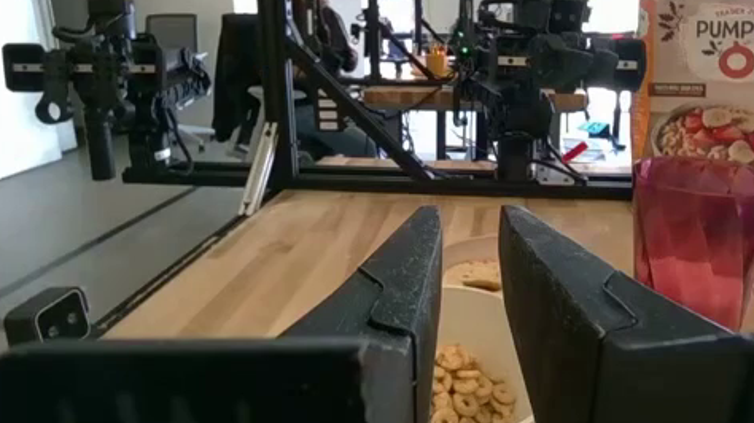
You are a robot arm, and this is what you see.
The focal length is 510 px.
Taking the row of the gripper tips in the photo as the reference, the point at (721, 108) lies above it.
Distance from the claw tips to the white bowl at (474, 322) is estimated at 27.1 centimetres.
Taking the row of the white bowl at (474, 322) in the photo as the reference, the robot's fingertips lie above it.
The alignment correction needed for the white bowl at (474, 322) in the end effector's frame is 1.0 centimetres to the right and 18.5 centimetres down.
